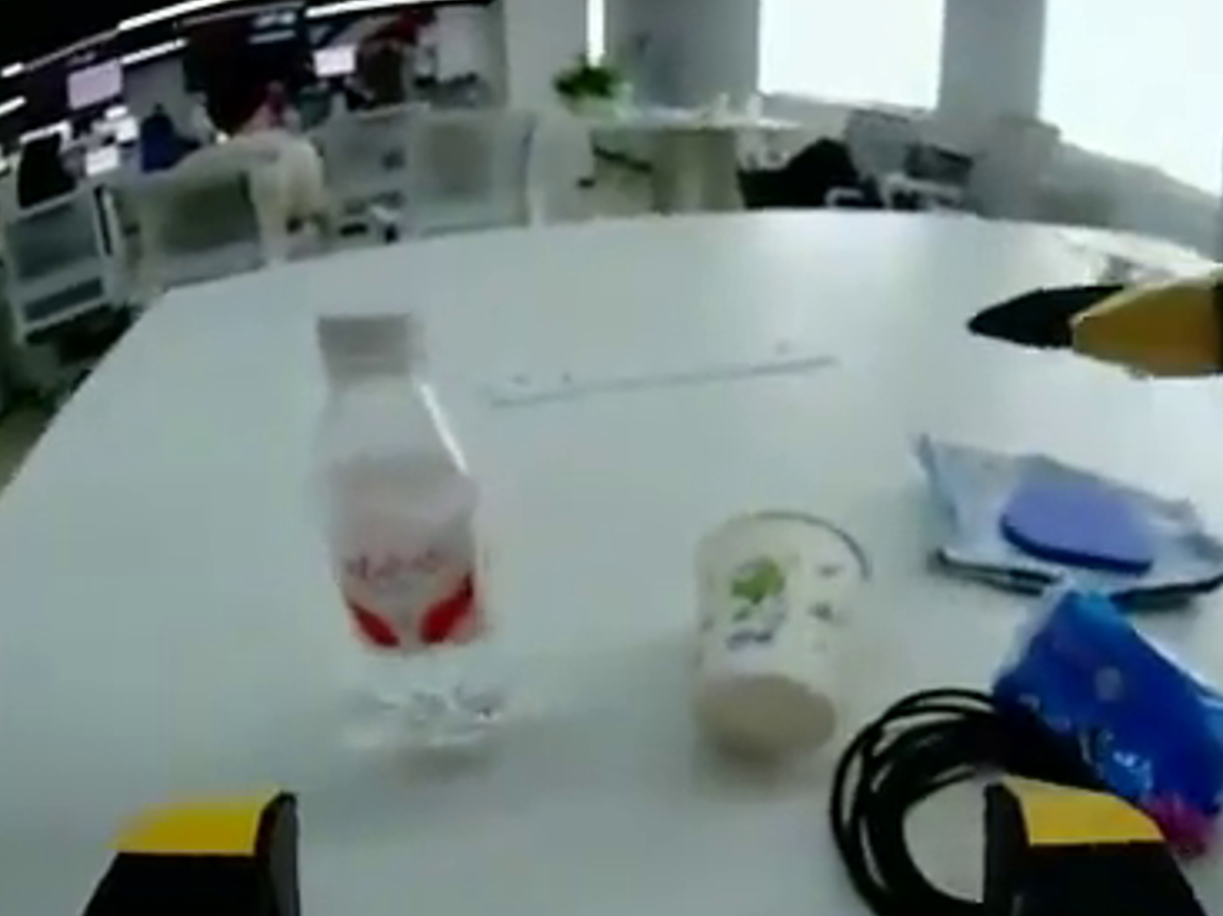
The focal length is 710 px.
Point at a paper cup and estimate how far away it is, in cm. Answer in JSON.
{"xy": [784, 577], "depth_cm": 26.6}
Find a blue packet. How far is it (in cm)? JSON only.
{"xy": [1168, 741], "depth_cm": 22.4}
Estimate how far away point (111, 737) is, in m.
0.259
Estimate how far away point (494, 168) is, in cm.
207.8
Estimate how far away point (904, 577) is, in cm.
35.4
